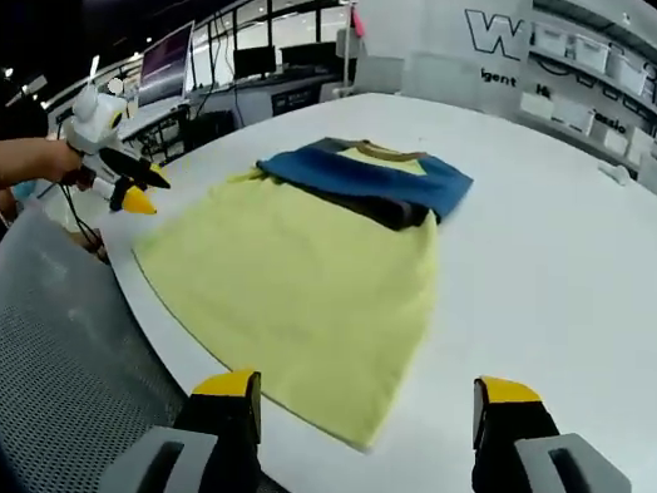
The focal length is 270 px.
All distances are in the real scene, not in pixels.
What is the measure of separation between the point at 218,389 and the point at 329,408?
3.51 inches

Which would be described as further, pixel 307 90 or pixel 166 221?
pixel 307 90

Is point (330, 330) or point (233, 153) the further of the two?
point (233, 153)

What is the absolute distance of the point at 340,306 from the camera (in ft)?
0.68

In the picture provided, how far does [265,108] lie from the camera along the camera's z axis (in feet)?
6.75

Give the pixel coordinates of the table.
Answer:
(596, 269)

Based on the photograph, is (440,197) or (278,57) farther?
(278,57)

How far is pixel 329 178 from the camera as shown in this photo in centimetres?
36.5

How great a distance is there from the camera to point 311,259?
9.98 inches

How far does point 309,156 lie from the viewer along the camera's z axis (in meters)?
0.41

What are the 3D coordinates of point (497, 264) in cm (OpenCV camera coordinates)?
(17.0, 1.7, 23.0)

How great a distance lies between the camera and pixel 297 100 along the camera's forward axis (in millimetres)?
2185

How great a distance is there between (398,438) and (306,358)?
84mm

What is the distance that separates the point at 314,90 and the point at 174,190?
2284 mm

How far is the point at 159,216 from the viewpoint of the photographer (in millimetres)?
358

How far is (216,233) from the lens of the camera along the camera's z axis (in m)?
0.30

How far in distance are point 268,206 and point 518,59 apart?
2.75 m

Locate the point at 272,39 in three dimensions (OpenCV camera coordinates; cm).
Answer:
(-104.4, -342.2, 334.4)
